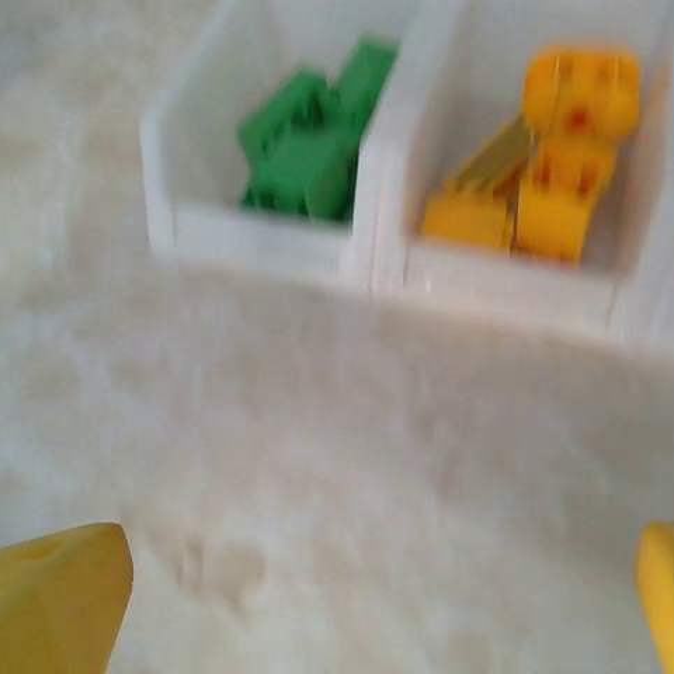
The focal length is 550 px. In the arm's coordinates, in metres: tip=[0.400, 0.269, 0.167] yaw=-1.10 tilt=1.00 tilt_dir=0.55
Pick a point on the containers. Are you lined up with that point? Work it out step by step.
Containers: pixel (493, 274)
Where the gripper would land if lowered vertically: (427, 622)
Gap right in the picture ≈ 0.037 m
Gap up in the picture ≈ 0.132 m
Picture right, in the arm's axes = (cos(yaw), sin(yaw)) = (cos(-1.10), sin(-1.10)) = (0.454, -0.891)
Picture up, in the arm's axes = (-sin(yaw), cos(yaw)) = (0.891, 0.454)
Move = gap right × picture right + gap up × picture up = 0.037 × (0.454, -0.891) + 0.132 × (0.891, 0.454) = (0.134, 0.027) m
Target = tip + move = (0.400, 0.269) + (0.134, 0.027) = (0.534, 0.296) m
Distance to move = √(0.134² + 0.027²) = 0.137 m
Lined up (within 0.02 m)? 0.137 ≥ 0.02, so no
